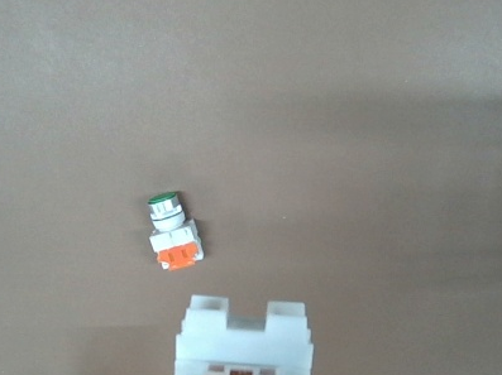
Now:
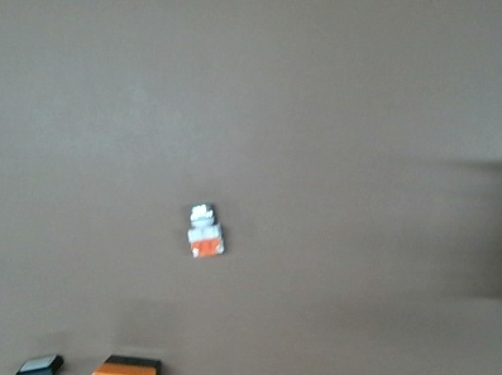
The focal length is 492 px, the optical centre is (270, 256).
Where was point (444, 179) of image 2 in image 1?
[501, 126]
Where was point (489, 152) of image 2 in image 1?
out of view
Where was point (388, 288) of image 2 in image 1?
[428, 277]
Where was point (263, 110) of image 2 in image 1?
[237, 46]
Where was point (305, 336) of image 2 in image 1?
[322, 348]
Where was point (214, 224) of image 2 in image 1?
[185, 222]
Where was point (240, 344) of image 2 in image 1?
hidden
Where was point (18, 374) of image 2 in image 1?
out of view
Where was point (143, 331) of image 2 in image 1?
[110, 365]
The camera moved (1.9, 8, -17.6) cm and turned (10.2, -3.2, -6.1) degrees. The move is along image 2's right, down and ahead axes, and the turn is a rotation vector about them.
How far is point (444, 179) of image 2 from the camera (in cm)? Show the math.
In image 1: (501, 126)
Lens distortion: small
Without the rotation = (501, 126) rotated by (-10.2, 3.2, 6.1) degrees = (537, 240)
Shift in x = 537 − 444 = 93 px
Pixels from centre = 537 − 270 = 267 px
Depth = (focal length × move right − pixels from centre × move ahead) / shift = (492 × 1.9 − 267 × (-17.6)) / 93 = (934.8 − (-4699.2)) / 93 = 5634 / 93 = 60.6 cm
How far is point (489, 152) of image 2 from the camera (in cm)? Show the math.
In image 1: out of view, so can't triangulate
Depth by eye ≈ 59.5 cm
